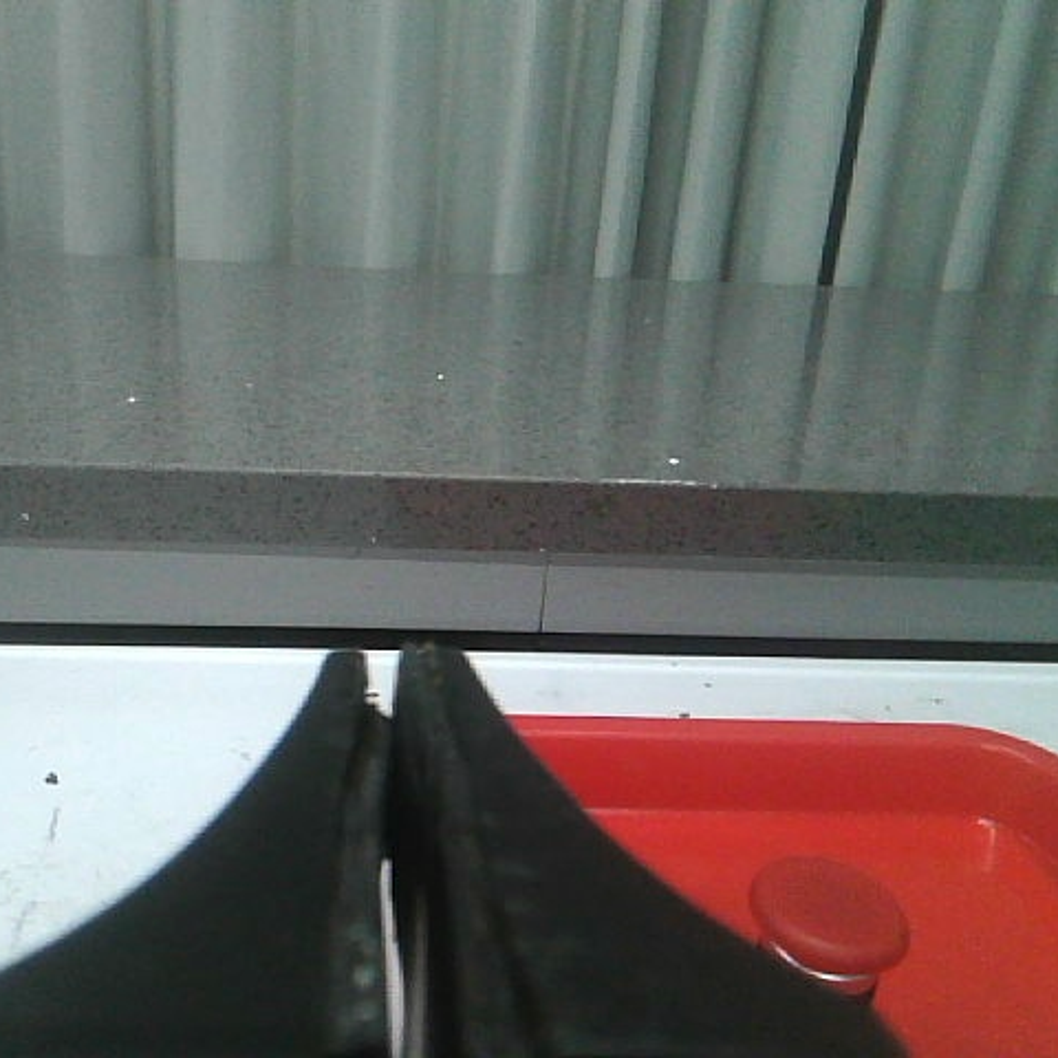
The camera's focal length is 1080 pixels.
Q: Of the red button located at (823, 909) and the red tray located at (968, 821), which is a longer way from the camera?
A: The red tray
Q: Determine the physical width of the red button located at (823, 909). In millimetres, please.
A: 37 millimetres
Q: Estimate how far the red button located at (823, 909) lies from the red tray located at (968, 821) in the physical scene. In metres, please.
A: 0.200 metres
